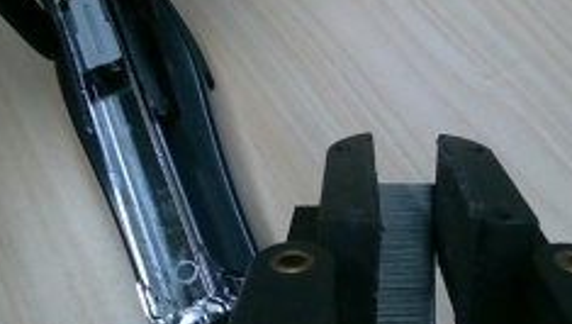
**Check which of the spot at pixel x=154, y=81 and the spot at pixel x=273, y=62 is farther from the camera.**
the spot at pixel x=273, y=62

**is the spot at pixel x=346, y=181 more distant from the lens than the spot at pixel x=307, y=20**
nope

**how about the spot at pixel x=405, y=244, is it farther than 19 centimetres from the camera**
nope

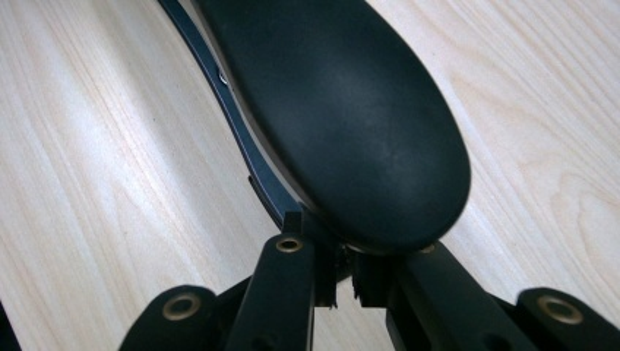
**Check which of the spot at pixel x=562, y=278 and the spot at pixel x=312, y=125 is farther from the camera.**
the spot at pixel x=562, y=278

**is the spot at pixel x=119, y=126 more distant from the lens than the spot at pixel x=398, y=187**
yep

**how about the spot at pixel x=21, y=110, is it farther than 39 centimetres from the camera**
nope

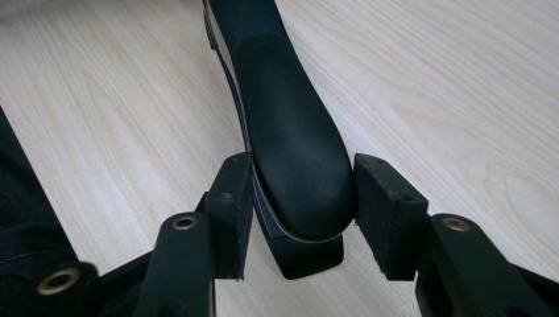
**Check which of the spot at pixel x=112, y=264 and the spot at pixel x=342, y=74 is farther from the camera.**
the spot at pixel x=342, y=74

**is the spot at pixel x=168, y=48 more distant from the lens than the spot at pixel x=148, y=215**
yep

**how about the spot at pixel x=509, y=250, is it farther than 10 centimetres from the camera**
yep

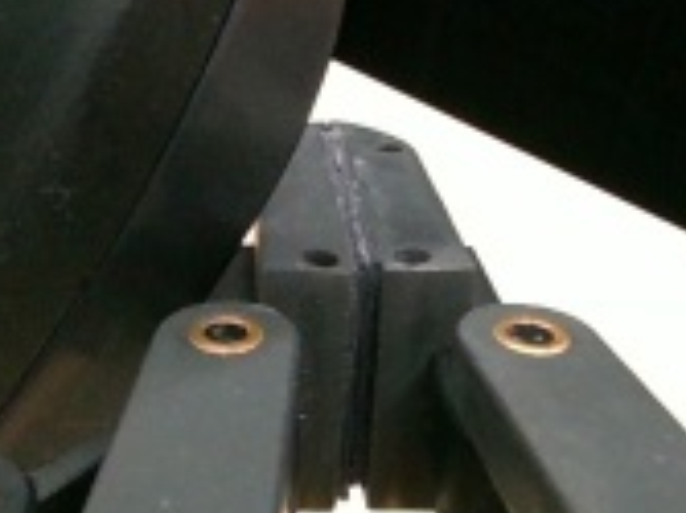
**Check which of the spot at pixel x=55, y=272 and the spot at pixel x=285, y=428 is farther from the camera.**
the spot at pixel x=55, y=272

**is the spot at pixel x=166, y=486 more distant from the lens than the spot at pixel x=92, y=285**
nope

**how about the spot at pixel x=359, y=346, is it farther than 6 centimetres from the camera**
yep

